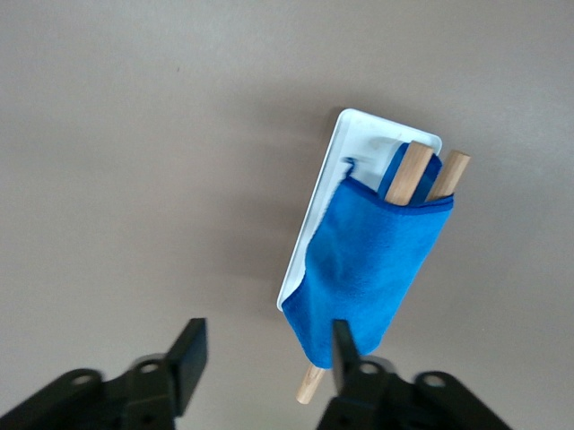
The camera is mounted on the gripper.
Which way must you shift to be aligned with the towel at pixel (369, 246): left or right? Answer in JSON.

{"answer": "right"}

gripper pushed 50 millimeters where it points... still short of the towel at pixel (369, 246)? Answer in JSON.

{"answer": true}

